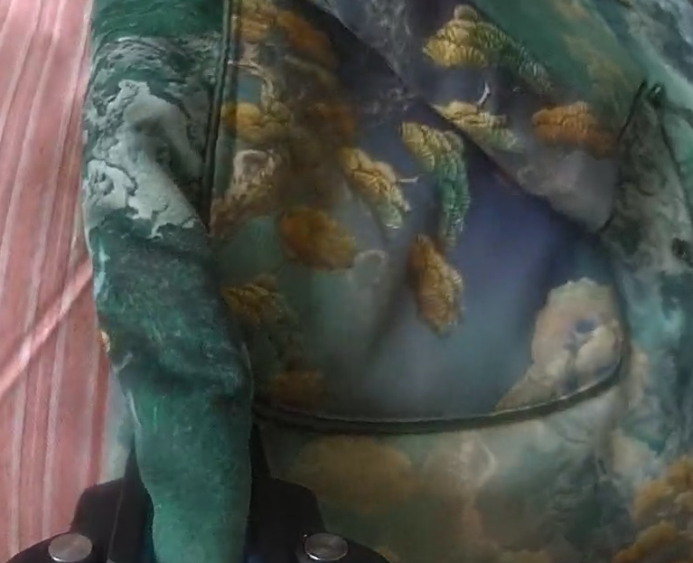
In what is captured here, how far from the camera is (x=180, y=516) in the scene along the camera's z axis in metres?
0.073

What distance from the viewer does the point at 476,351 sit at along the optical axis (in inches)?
5.95

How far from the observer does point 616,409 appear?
177mm

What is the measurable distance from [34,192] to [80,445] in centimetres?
6.4

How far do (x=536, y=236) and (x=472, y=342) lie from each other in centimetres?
4.6

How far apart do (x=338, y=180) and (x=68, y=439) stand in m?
0.090

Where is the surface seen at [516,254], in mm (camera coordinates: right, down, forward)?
(52, -8, 167)

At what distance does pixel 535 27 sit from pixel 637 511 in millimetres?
161

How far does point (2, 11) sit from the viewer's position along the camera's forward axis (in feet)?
0.448

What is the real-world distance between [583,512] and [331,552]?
0.408 feet

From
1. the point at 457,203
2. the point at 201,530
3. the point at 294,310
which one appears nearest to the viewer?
the point at 201,530

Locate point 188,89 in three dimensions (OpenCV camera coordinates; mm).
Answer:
(-36, -47, 128)

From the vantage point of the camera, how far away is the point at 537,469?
0.495 ft

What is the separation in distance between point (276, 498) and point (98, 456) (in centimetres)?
5.2

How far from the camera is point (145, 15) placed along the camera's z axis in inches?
5.23

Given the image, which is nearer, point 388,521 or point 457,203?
point 388,521

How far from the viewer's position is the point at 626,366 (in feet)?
0.614

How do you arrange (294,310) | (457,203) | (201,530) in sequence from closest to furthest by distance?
(201,530) < (294,310) < (457,203)

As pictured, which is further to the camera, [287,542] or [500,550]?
[500,550]

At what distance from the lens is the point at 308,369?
12.5 centimetres

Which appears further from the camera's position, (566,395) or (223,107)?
(566,395)

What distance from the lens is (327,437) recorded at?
0.409 ft

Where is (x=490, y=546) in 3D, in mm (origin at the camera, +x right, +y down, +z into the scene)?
(43, 70, 141)
